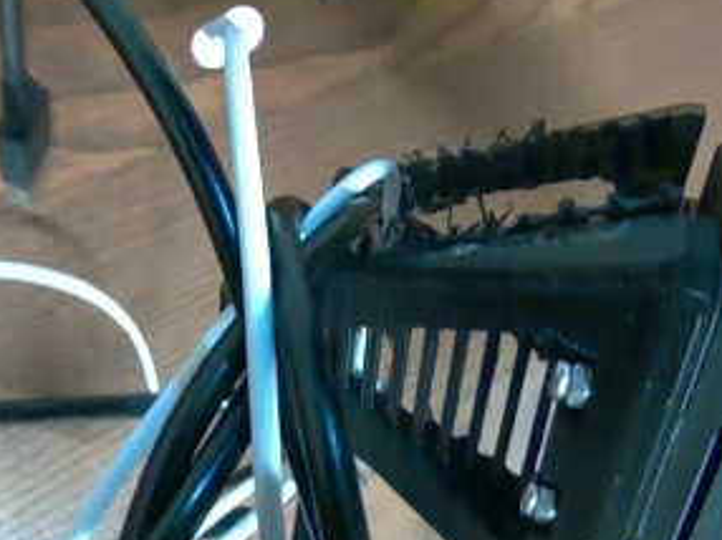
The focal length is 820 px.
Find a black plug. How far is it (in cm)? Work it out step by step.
Pixel: (21, 129)
Edges: (22, 74), (22, 205)
Span in the image = 205 - 74 = 131 px
Actual span ≈ 4.4 cm
Depth = focal length * actual span / span in the image = 820 * 4.4 / 131 = 27.5 cm
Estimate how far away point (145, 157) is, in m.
0.305
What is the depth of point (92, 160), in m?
0.293
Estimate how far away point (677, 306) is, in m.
0.097
